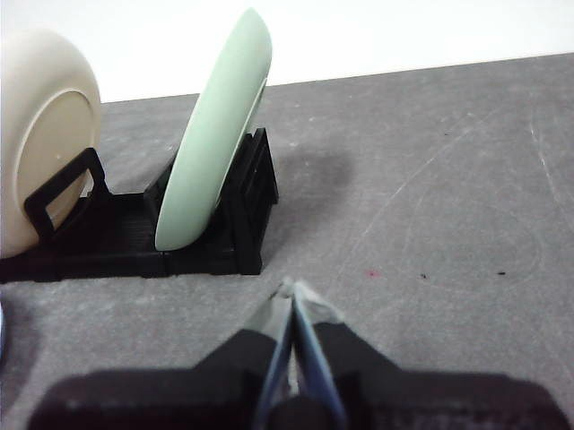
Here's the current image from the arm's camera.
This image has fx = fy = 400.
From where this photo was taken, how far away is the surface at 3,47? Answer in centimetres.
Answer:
27.1 cm.
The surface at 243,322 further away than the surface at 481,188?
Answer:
No.
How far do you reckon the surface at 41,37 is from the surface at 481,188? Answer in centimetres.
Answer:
38.2 cm.
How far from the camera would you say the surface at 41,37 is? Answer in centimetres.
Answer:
29.8 cm.
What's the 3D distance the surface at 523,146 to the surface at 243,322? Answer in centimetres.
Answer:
34.5 cm.
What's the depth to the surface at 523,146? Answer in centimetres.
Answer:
42.8 cm.
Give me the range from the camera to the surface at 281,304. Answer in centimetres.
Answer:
11.1 cm.
